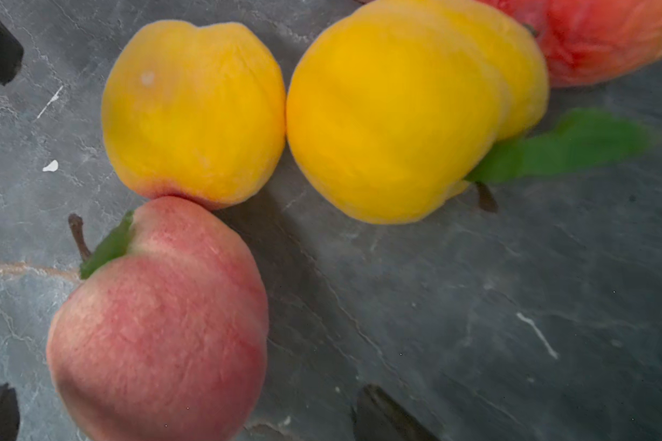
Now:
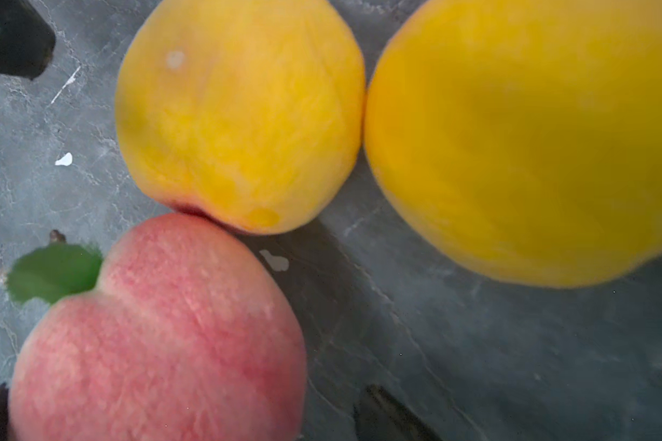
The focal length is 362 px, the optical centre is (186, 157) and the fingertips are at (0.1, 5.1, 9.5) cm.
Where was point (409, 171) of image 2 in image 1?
[317, 153]
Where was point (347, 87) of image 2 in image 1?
[272, 92]
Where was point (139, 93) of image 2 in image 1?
[122, 104]
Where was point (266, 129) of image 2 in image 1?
[214, 124]
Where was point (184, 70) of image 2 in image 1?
[155, 85]
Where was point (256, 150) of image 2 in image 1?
[208, 140]
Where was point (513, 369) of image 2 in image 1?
[398, 301]
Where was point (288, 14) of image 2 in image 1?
[225, 43]
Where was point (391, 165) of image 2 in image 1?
[304, 149]
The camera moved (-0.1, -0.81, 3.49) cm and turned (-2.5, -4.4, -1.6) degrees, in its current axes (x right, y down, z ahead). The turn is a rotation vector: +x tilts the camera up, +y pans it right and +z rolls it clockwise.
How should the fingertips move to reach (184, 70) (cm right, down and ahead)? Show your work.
Match in image 1: (155, 85)
Lens distortion: small
With the camera's turn undone = (155, 85) rotated by (2.5, 4.4, 1.6) degrees = (185, 68)
Shift in y = 68 - 70 = -2 px, too small to triangulate
Estimated depth: about 9.3 cm
Right of the camera = (x - centre x) * depth / focal length = (184 - 186) * 9.3 / 362 = -0.1 cm
Down from the camera = (y - centre y) * depth / focal length = (70 - 157) * 9.3 / 362 = -2.2 cm
From the fingertips = (right, down, depth) - fingertips = (-0.1, -2.2, 9.3) - (0.1, 5.1, 9.5) = (-0.2, -7.3, -0.2) cm
Between the fingers? no
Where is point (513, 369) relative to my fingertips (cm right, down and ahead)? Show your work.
Match in image 1: (398, 301)
Lens distortion: small
With the camera's turn undone = (398, 301) rotated by (2.5, 4.4, 1.6) degrees = (429, 296)
Shift in x = 429 - 513 = -84 px
Pixels from centre = 429 - 186 = 243 px
Depth = (focal length * move right - pixels from centre * move ahead) / shift = (362 * (-0.1) - 243 * 3.49) / (-84) = (-36.2 - 848.07) / (-84) = -884.27 / (-84) = 10.5 cm
Right of the camera: about 9.5 cm
Down from the camera: about 5.8 cm
From the fingertips = (right, down, depth) - fingertips = (9.5, 5.8, 10.5) - (0.1, 5.1, 9.5) = (9.4, 0.7, 1.0) cm
Between the fingers? no
